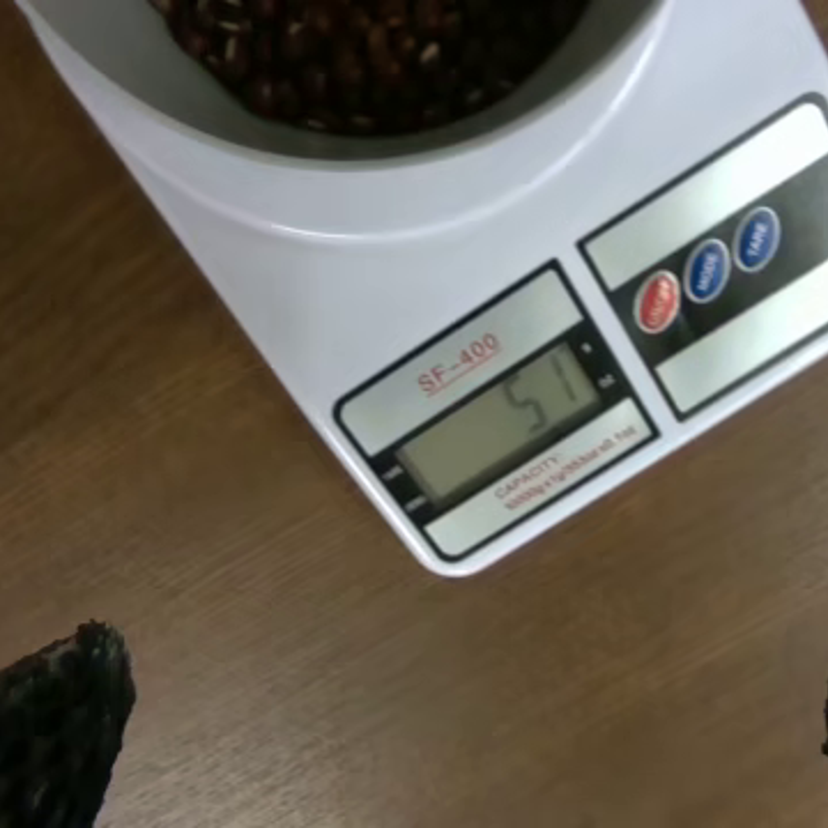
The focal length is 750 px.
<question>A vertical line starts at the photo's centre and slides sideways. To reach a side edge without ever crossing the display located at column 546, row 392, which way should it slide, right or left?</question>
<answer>Left</answer>
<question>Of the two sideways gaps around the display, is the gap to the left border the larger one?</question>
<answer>Yes</answer>
